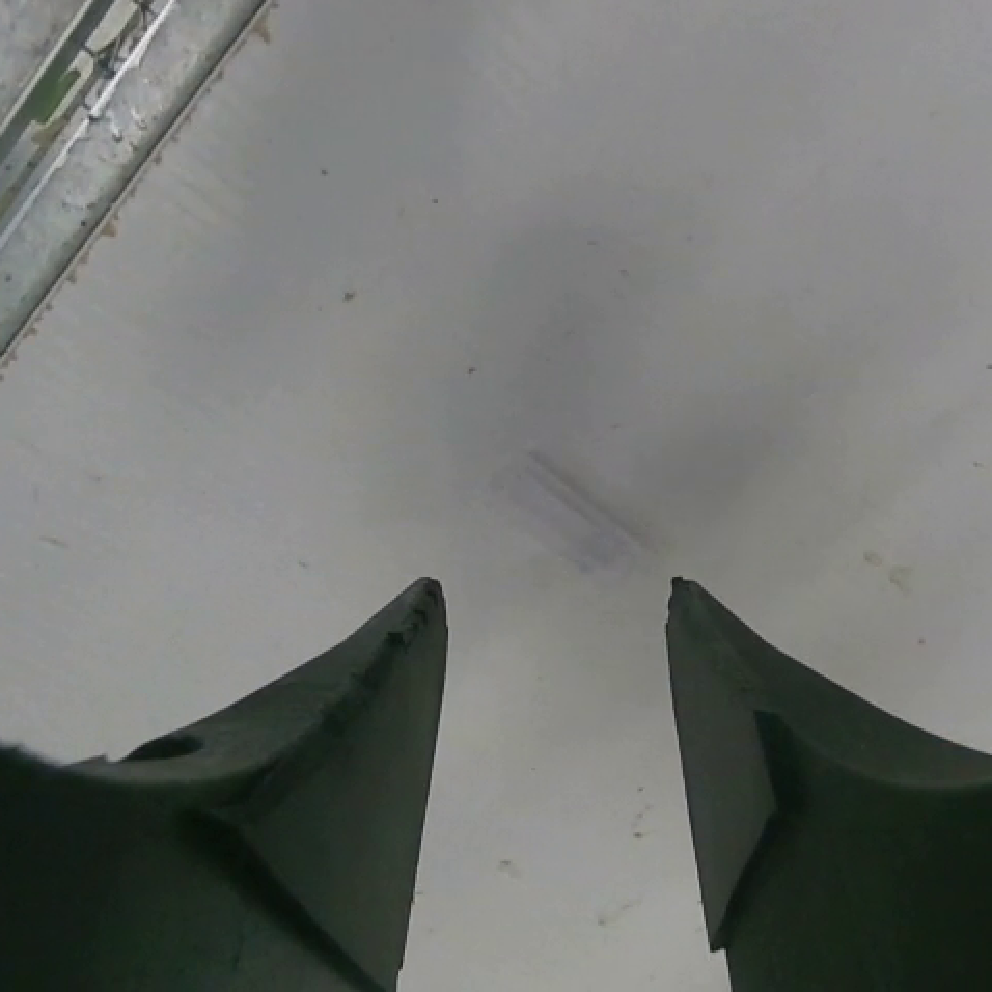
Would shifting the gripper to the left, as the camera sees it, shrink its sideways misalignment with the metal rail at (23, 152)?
yes
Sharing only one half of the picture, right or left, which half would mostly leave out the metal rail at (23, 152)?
right
